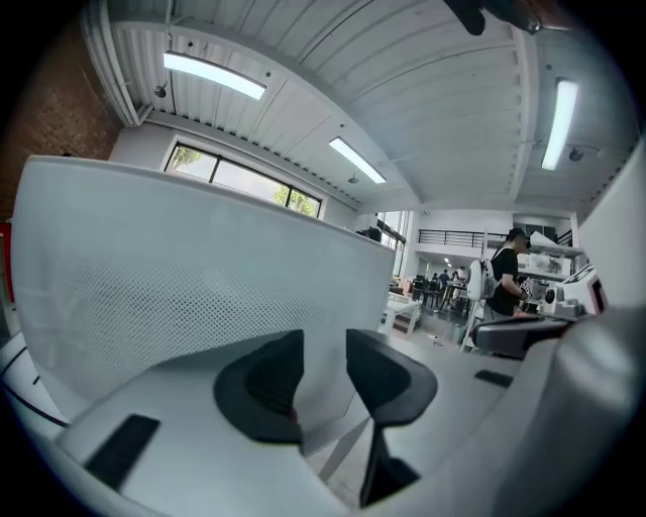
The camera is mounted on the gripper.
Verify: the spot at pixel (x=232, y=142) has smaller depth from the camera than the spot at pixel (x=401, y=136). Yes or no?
no
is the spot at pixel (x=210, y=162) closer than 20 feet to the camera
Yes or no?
yes
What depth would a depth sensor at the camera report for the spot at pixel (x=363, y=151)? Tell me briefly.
Somewhere near 7.2 feet.
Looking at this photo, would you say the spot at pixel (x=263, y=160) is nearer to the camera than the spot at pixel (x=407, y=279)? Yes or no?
yes
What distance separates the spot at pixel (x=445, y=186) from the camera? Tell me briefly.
Its depth is about 7.9 feet.
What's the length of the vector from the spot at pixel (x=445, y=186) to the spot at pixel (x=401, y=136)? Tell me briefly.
Close to 5.1 feet.
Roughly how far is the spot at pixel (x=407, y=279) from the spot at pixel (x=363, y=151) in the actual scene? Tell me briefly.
Roughly 12.8 feet.
